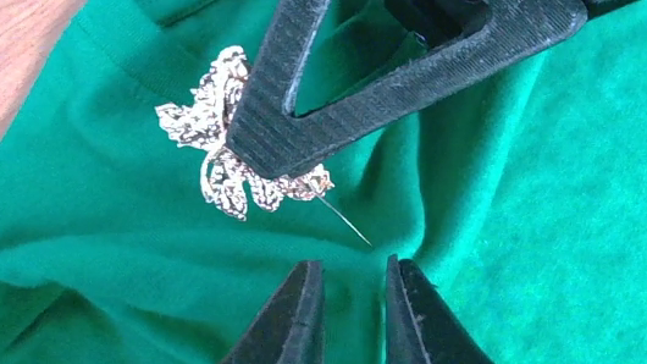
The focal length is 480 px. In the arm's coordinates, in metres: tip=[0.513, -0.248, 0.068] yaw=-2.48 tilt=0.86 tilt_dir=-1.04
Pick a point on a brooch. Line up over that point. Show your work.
Brooch: pixel (223, 145)
Spot straight below the gripper: (329, 301)
Gap right in the picture ≈ -0.030 m
Gap up in the picture ≈ 0.033 m
Picture right, in the arm's axes = (cos(yaw), sin(yaw)) = (cos(-2.48), sin(-2.48)) = (-0.789, -0.614)
Picture up, in the arm's axes = (-sin(yaw), cos(yaw)) = (0.614, -0.789)
Move = gap right * picture right + gap up * picture up = -0.030 * (-0.789, -0.614) + 0.033 * (0.614, -0.789) = (0.044, -0.008) m
Target = tip + move = (0.513, -0.248) + (0.044, -0.008) = (0.557, -0.256) m
Distance to move = sqrt(0.044^2 + (-0.008)^2) = 0.045 m
Already lined up (within 0.02 m)? 0.045 >= 0.02, so no
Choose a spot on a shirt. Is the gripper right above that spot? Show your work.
Shirt: pixel (572, 187)
Spot straight below the gripper: (329, 301)
Gap right in the picture ≈ 0.086 m
Gap up in the picture ≈ 0.038 m
Picture right, in the arm's axes = (cos(yaw), sin(yaw)) = (cos(-2.48), sin(-2.48)) = (-0.789, -0.614)
Picture up, in the arm's axes = (-sin(yaw), cos(yaw)) = (0.614, -0.789)
Move = gap right * picture right + gap up * picture up = 0.086 * (-0.789, -0.614) + 0.038 * (0.614, -0.789) = (-0.045, -0.083) m
Target = tip + move = (0.513, -0.248) + (-0.045, -0.083) = (0.468, -0.331) m
Distance to move = sqrt((-0.045)^2 + (-0.083)^2) = 0.094 m
Lined up (within 0.02 m)? 0.094 >= 0.02, so no
